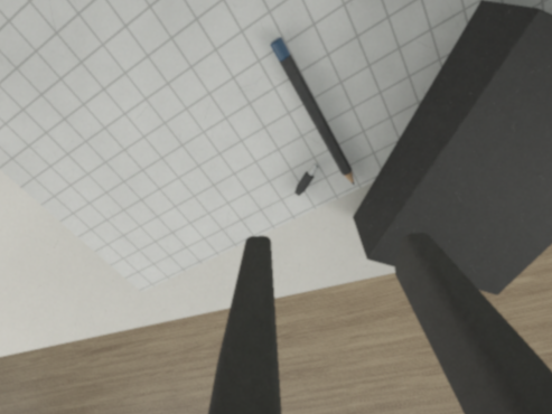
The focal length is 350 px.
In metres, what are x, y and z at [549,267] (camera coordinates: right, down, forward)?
(0.964, 0.220, 1.282)

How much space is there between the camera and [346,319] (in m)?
1.421

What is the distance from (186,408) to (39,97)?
6.376ft

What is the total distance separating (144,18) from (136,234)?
0.197 metres

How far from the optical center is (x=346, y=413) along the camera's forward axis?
1.843 meters

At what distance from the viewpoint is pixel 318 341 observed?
59.06 inches

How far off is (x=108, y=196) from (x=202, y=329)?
4.088 ft

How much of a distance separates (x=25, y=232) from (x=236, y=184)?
0.741 ft

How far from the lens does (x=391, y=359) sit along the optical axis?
1.578 m

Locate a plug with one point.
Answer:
[306, 180]

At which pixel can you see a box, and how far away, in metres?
[502, 146], 0.239 metres

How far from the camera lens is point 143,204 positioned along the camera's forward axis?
0.332 meters

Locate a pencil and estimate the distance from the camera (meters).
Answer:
(311, 106), 0.276 meters

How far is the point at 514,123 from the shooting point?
0.758ft

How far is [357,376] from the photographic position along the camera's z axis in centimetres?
165.0

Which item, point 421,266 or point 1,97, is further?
point 1,97

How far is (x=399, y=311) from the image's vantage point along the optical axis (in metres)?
1.399

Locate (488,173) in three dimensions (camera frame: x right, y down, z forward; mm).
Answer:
(146, -22, 251)
